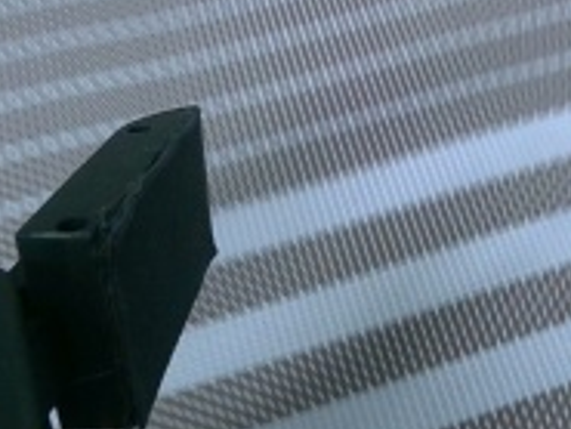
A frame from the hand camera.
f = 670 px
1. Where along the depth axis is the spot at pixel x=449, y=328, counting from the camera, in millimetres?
136 mm
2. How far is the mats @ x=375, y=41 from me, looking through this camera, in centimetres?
15.5 cm
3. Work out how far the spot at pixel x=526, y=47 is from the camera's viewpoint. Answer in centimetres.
15.2 cm
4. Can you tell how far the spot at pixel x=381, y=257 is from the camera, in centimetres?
14.1 cm
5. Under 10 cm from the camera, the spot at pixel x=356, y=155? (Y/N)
N
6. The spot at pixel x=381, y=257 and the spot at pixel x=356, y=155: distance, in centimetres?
2.4 cm
